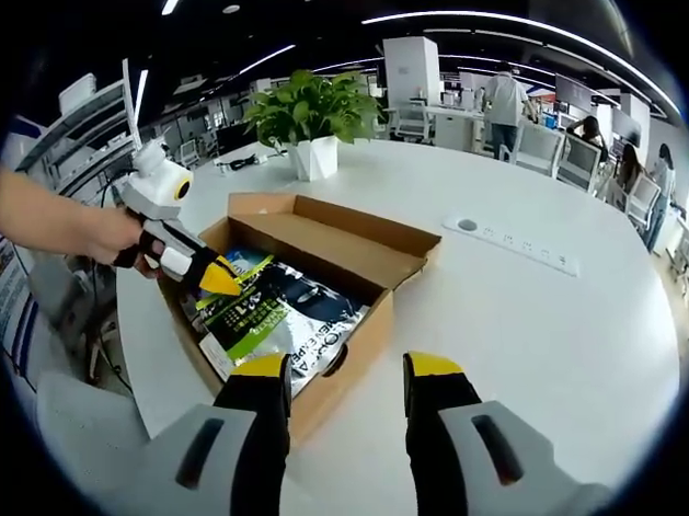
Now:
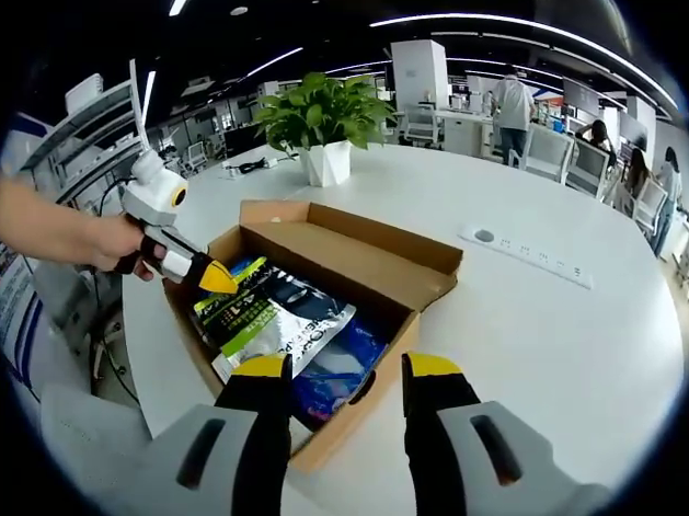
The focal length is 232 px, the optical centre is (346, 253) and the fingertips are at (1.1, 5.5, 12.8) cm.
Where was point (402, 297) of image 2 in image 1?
[376, 277]
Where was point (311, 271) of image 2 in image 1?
[293, 256]
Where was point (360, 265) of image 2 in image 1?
[344, 253]
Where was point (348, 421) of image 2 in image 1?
[325, 396]
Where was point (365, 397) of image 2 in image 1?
[339, 370]
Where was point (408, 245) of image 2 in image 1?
[388, 233]
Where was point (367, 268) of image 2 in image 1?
[350, 256]
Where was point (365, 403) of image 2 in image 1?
[341, 378]
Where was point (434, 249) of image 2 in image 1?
[413, 236]
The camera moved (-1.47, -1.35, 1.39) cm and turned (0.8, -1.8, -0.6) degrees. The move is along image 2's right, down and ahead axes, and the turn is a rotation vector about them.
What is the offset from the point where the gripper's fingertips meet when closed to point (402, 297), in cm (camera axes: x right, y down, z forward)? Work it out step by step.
In image 1: (376, 277)
Lens distortion: too large to triangulate
Depth by eye ≈ 19.8 cm
Right of the camera ≈ 5.0 cm
Down from the camera ≈ 3.9 cm
Offset = (right, down, depth) - fingertips = (5.0, 3.9, 19.8) - (1.1, 5.5, 12.8) = (3.9, -1.6, 7.0) cm
Between the fingers? no
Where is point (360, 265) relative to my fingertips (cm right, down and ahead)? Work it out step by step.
In image 1: (344, 253)
Lens distortion: small
Without the rotation = (344, 253) rotated by (-0.8, 1.8, 0.6) degrees = (351, 256)
Shift in x = 351 - 360 = -9 px, too small to triangulate
Depth by eye ≈ 26.3 cm
Right of the camera = (x - centre x) * depth / focal length = (360 - 346) * 26.3 / 232 = 1.6 cm
Down from the camera = (y - centre y) * depth / focal length = (265 - 253) * 26.3 / 232 = 1.4 cm
Offset = (right, down, depth) - fingertips = (1.6, 1.4, 26.3) - (1.1, 5.5, 12.8) = (0.5, -4.1, 13.5) cm
Between the fingers? no
